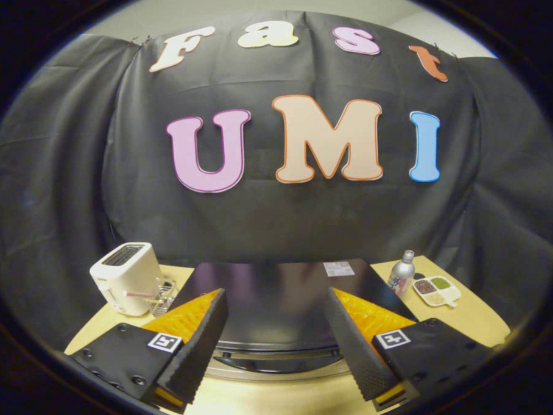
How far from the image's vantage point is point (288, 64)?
47.9 cm

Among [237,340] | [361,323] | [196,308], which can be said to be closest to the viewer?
[361,323]

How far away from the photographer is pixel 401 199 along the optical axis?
1.955 feet

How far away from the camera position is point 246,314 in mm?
206

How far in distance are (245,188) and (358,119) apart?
0.428m

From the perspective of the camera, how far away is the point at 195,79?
490 mm

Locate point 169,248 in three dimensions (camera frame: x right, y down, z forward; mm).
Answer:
(-391, 168, 641)

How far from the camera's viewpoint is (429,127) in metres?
0.519

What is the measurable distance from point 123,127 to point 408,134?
101.8cm

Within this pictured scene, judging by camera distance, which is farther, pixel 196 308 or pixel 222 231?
pixel 222 231

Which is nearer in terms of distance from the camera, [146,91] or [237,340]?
[237,340]

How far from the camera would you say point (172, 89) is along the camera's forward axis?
49.5 centimetres

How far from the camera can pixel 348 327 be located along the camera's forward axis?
0.082 m

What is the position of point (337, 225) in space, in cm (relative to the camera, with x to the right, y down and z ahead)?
(19.7, 6.7, 61.9)

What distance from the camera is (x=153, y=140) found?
0.541 m

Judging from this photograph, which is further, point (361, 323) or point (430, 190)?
point (430, 190)

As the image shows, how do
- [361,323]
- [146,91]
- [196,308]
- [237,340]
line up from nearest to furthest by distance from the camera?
[361,323]
[196,308]
[237,340]
[146,91]

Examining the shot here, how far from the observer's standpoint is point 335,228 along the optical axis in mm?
621

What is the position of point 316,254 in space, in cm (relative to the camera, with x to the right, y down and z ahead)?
(13.4, 18.1, 64.6)

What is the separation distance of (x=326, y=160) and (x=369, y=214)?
24.9 centimetres

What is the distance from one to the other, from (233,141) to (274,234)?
1.152ft

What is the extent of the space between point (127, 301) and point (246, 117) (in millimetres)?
635

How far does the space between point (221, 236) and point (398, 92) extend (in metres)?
0.850
